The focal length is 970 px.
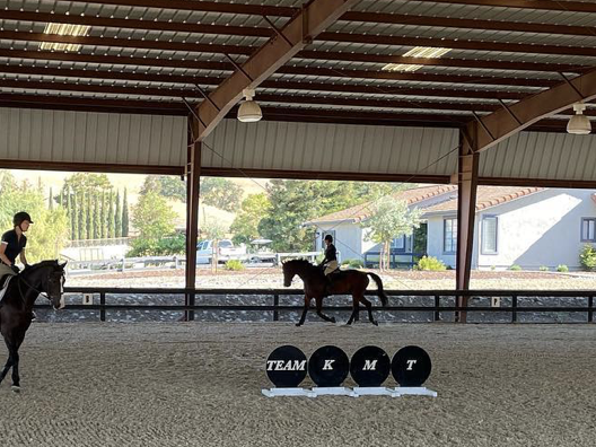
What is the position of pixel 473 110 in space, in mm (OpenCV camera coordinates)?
(3419, -2231, 19417)

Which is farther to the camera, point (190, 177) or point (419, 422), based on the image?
point (190, 177)

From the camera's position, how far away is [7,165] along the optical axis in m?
17.4

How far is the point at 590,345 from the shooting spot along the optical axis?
1561 centimetres

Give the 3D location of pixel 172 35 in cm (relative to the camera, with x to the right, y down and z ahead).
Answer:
(-191, -286, 1459)

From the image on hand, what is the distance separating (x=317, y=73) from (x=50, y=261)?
8640 millimetres

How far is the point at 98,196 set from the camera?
44683 millimetres

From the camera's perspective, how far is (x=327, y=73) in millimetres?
16718

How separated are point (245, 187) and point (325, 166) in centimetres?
3630

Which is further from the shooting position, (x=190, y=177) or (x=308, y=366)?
(x=190, y=177)

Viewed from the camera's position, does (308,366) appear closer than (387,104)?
Yes

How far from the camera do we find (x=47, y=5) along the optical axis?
13.1 m

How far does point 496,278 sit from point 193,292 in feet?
46.7

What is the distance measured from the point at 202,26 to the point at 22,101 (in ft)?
16.4

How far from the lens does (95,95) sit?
17452 mm

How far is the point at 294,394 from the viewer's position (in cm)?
946

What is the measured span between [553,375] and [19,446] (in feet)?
23.0

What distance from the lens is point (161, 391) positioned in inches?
379

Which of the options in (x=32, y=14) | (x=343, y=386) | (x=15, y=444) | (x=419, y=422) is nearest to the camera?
(x=15, y=444)

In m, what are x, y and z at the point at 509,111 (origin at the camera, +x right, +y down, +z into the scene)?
(3.98, -2.13, 18.78)

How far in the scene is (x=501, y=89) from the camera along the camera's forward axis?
1811 centimetres

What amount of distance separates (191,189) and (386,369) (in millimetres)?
9240

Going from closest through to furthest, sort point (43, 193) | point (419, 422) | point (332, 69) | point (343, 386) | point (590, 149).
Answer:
point (419, 422) → point (343, 386) → point (332, 69) → point (590, 149) → point (43, 193)
